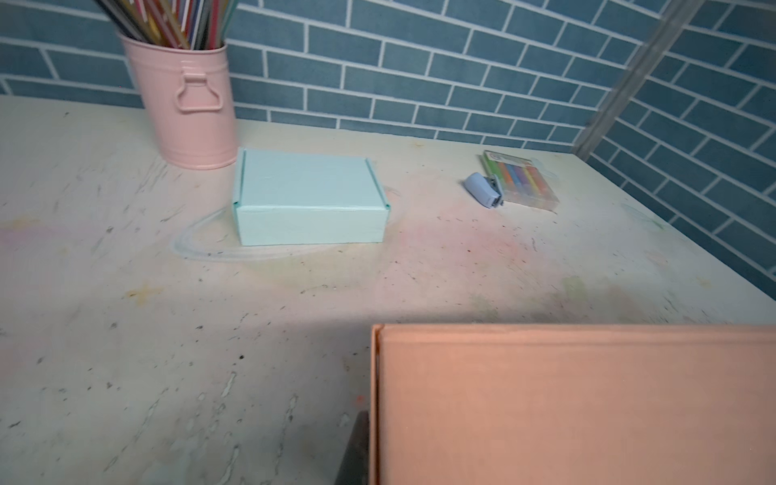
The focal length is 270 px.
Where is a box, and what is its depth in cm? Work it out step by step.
Location: (305, 199)
Edges: (232, 196), (389, 208)
Size in pixels = √((389 - 232)² + (208 - 196)²) = 157 px
Physical size ≈ 15.3 cm
Distance = focal length × physical size / size in pixels = 270 × 15.3 / 157 = 26.3 cm
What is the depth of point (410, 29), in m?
0.459
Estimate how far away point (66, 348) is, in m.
0.184
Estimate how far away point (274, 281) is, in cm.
25.2
